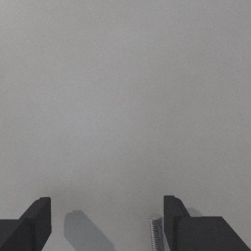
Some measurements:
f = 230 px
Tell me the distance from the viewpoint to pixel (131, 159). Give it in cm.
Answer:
16 cm
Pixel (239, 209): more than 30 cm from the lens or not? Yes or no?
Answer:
no
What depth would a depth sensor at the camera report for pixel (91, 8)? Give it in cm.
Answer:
15 cm
